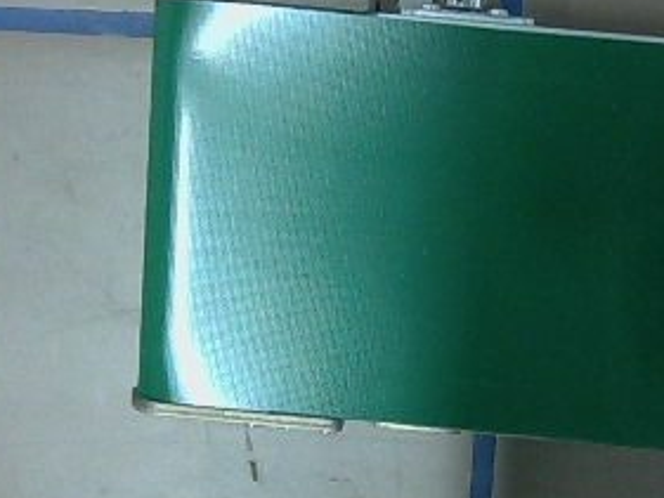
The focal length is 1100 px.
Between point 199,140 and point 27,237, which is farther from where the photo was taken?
point 27,237

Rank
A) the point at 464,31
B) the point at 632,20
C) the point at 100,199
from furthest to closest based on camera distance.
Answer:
the point at 100,199 > the point at 632,20 > the point at 464,31

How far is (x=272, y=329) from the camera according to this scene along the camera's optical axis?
0.41m

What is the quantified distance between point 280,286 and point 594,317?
116mm

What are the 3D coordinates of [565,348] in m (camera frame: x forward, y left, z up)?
(0.400, -0.086, -0.037)

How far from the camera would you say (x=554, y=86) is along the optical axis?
385 mm

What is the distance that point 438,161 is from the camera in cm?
39.3

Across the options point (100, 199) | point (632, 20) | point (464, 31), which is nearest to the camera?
point (464, 31)

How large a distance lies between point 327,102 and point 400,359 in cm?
9.8

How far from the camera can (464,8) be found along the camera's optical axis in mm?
412

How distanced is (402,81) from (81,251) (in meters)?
0.18

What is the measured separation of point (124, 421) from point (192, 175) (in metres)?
0.15

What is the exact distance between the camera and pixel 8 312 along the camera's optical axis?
0.49 meters

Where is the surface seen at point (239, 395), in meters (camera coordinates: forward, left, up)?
(0.412, 0.034, -0.055)

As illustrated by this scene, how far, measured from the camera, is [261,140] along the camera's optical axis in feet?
1.30

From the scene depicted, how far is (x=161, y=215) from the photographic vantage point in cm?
40.6

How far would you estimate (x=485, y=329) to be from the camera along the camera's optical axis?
0.40 metres

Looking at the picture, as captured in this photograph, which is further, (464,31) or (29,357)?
(29,357)

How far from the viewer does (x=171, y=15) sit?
1.287ft

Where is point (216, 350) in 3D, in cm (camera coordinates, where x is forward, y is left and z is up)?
(41.1, 4.3, -3.8)

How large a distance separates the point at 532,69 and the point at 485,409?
12.6 centimetres

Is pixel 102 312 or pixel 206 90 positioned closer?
pixel 206 90

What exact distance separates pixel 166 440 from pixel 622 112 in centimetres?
25.0
